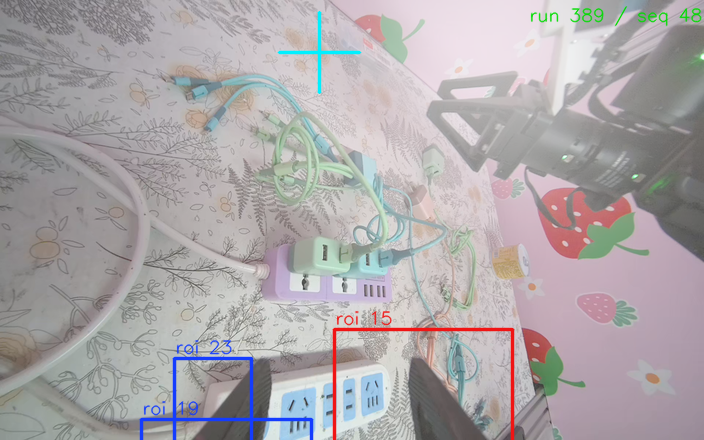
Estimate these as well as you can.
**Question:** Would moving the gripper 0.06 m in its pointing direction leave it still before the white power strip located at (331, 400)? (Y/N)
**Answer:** Y

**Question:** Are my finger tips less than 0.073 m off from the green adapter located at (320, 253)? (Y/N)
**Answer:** N

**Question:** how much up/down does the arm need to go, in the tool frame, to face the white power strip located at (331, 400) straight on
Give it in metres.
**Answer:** 0.152 m down

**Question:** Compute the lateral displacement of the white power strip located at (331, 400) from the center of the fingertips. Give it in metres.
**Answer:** 0.008 m left

